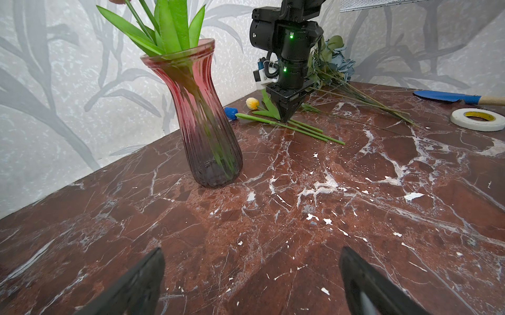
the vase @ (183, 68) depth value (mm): 221
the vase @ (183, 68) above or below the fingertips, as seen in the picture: above
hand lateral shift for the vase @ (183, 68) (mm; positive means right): -82
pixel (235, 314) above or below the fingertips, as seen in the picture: below
